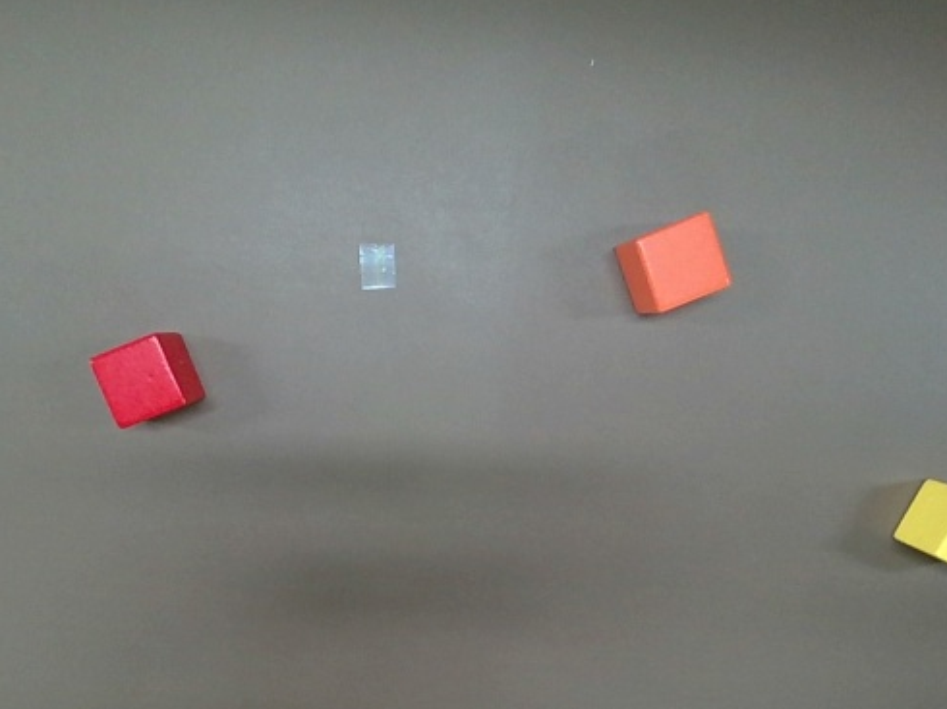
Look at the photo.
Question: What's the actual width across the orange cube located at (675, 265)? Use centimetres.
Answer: 6.1

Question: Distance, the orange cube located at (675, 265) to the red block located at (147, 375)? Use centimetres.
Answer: 34.3

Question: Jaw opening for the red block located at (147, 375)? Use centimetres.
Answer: 6.0

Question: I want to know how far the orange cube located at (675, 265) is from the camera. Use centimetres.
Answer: 47.2

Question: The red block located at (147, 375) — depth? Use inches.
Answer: 19.0

